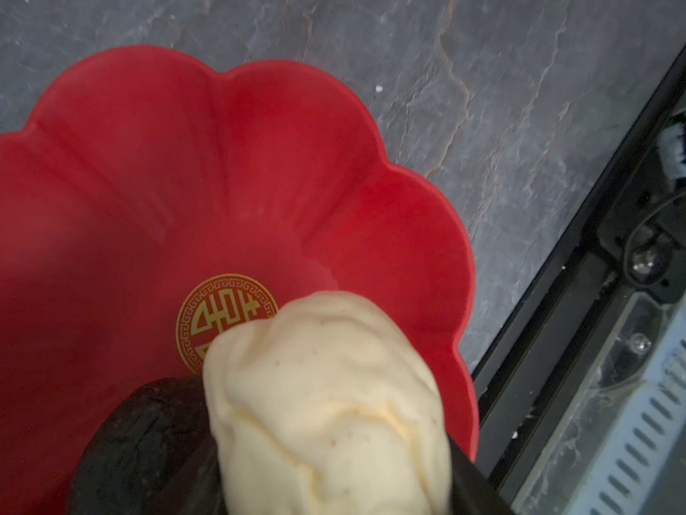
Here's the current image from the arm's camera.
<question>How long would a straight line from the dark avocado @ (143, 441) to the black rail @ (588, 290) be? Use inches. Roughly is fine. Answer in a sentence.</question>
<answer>The direct distance between the dark avocado @ (143, 441) and the black rail @ (588, 290) works out to 10 inches.</answer>
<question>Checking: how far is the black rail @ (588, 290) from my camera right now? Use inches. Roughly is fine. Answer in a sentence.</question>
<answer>From where the picture was taken, the black rail @ (588, 290) is about 8 inches away.</answer>
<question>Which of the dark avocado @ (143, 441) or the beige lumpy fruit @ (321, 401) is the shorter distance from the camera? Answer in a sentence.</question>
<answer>Of the two, the dark avocado @ (143, 441) and the beige lumpy fruit @ (321, 401), the one nearest the camera is the beige lumpy fruit.</answer>
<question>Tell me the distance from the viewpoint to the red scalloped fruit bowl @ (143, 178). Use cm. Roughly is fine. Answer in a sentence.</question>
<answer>In this image, the depth of the red scalloped fruit bowl @ (143, 178) is roughly 15 centimetres.</answer>
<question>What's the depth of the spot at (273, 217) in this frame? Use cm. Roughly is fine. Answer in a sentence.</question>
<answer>Along the camera's viewing axis, the spot at (273, 217) is 18 centimetres out.</answer>
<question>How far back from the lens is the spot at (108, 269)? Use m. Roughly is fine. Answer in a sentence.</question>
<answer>The spot at (108, 269) appears at a camera distance of 0.16 metres.</answer>
